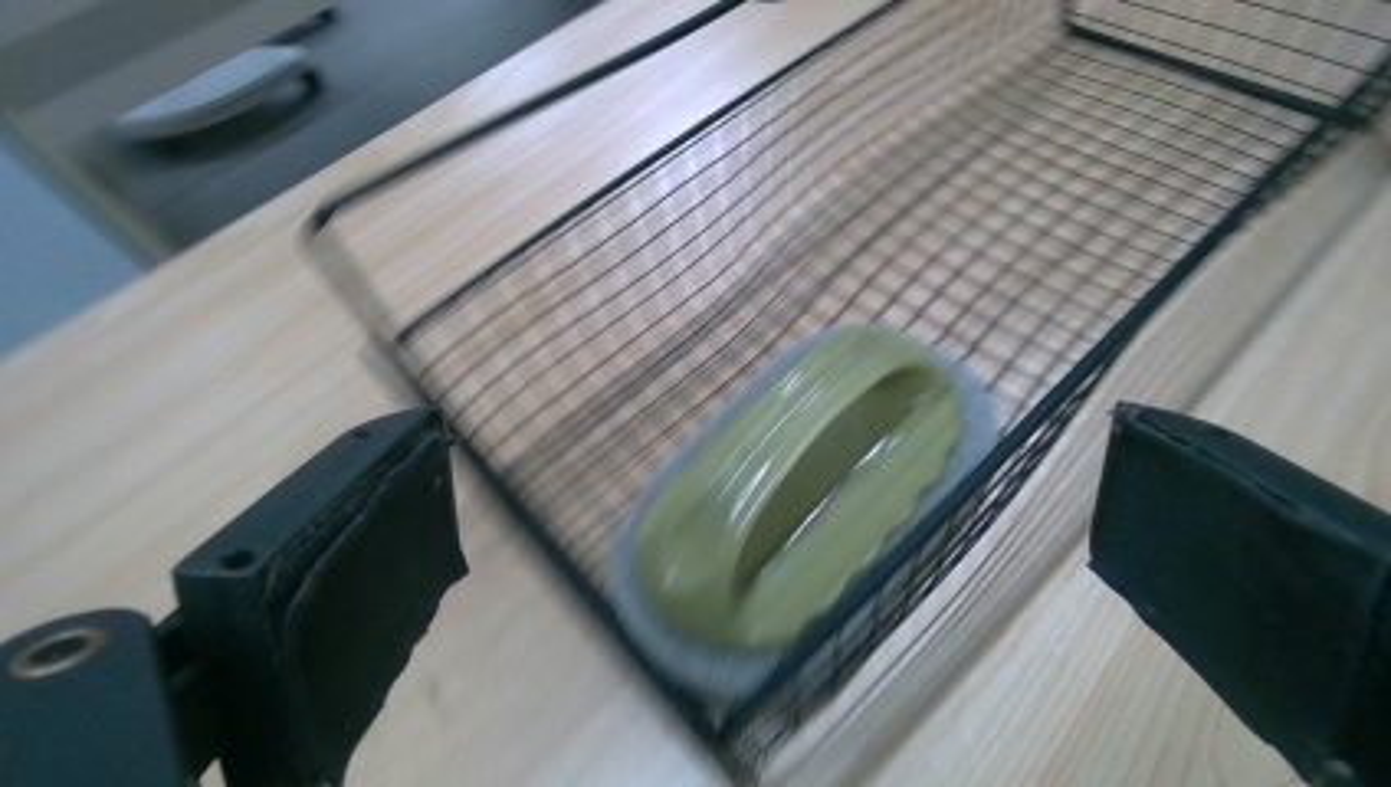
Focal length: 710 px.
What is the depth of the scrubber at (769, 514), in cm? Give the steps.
Real size ~ 12.5 cm
Opposite edges: (639, 645), (936, 349)
Size in pixels = sqrt((936 - 639)**2 + (645 - 349)**2) = 419 px
Depth = focal length * real size / size in pixels = 710 * 12.5 / 419 = 21.2 cm
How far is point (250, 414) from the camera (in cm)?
30.7
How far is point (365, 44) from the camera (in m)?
1.671
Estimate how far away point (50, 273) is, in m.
1.058
